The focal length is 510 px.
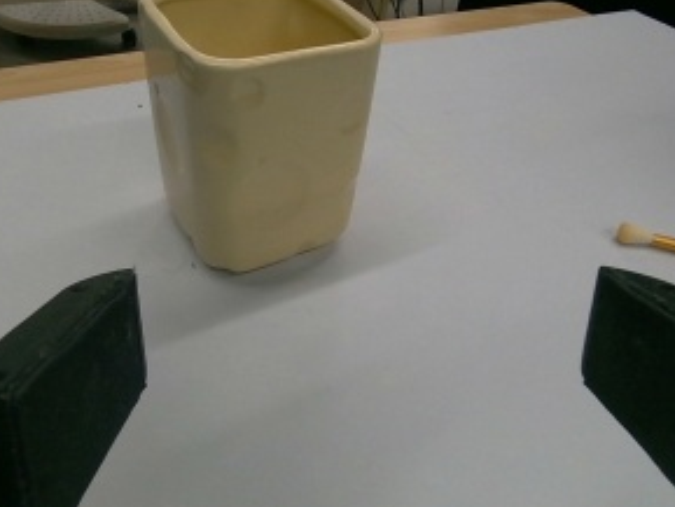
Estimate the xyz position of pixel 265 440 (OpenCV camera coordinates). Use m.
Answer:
(-0.027, 0.070, 0.188)

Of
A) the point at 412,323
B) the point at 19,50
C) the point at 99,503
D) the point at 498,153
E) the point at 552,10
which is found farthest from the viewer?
the point at 19,50

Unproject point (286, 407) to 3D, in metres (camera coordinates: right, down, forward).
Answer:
(-0.021, 0.061, 0.198)

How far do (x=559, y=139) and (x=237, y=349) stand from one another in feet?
0.962

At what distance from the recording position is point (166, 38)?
6.96 inches

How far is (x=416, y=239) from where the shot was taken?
281 mm

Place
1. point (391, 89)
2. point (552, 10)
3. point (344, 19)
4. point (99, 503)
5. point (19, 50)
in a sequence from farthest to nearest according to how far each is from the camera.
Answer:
1. point (19, 50)
2. point (552, 10)
3. point (391, 89)
4. point (344, 19)
5. point (99, 503)

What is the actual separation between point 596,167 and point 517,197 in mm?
81

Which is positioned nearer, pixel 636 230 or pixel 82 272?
pixel 82 272

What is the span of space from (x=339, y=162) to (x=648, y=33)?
53.0 cm

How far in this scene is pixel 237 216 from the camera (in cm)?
21.2

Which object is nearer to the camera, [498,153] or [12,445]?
[12,445]

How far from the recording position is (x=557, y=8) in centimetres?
66.1

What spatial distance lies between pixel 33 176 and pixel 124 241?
81 millimetres

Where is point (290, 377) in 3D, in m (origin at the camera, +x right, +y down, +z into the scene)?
(-0.020, 0.051, 0.208)

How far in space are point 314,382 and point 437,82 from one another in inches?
12.08

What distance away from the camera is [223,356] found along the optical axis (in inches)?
8.33

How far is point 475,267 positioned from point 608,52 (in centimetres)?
38.2

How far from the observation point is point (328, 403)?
20.3cm

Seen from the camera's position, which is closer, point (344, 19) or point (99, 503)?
point (99, 503)

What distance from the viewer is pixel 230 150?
7.46 inches

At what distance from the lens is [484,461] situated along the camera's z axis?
0.636 feet

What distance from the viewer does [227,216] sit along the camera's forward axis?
0.695 ft
